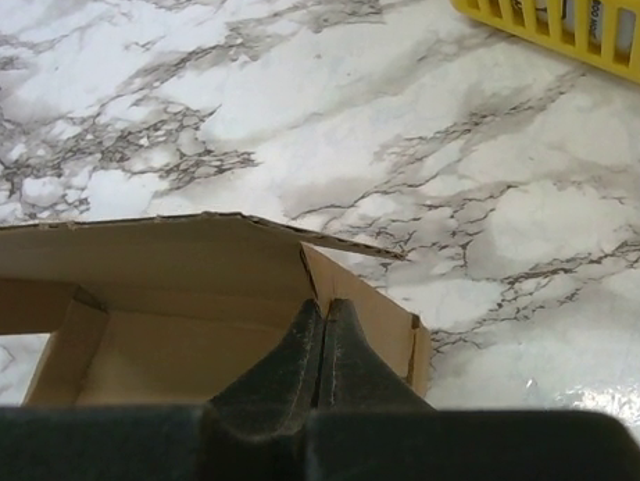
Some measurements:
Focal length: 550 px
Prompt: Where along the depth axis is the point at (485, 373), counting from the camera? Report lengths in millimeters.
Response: 248 millimeters.

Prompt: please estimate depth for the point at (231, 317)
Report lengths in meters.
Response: 0.279 meters.

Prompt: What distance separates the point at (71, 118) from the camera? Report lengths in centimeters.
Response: 40.7 centimeters.

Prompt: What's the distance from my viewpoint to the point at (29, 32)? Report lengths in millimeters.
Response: 465 millimeters.

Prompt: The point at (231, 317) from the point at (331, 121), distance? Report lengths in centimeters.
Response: 13.2 centimeters.

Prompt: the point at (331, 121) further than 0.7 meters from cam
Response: No.

